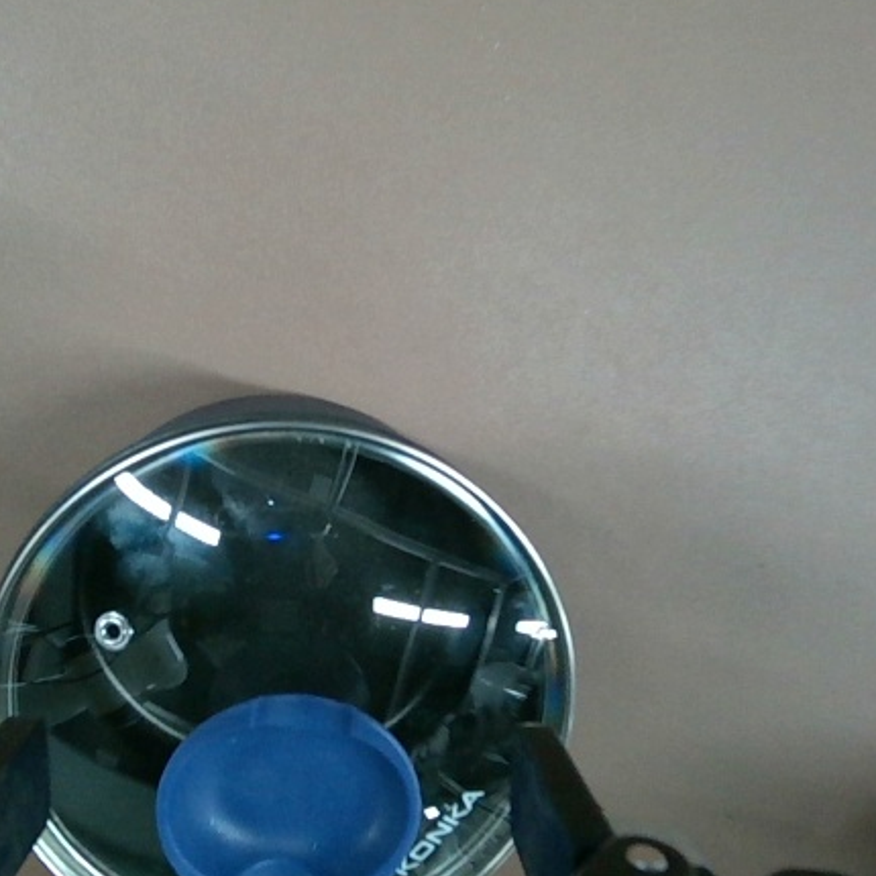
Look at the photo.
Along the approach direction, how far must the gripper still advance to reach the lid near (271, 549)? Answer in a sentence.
The remaining forward travel before the fingers are even with the lid near (271, 549) is 5.4 cm.

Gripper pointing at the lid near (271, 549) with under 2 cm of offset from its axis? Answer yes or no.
No.

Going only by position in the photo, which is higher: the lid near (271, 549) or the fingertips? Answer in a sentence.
The lid near (271, 549) is higher in the photo.

